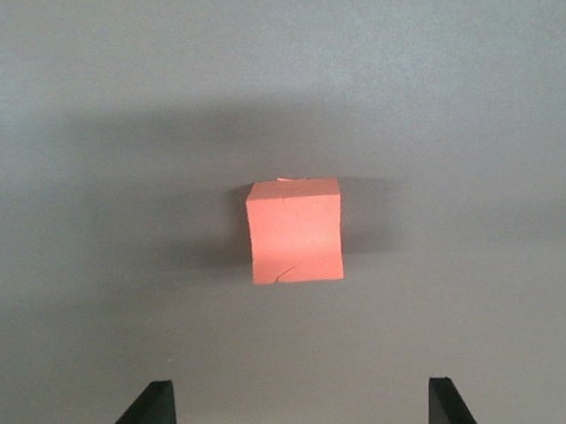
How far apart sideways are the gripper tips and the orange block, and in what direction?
Left: 1.1 centimetres
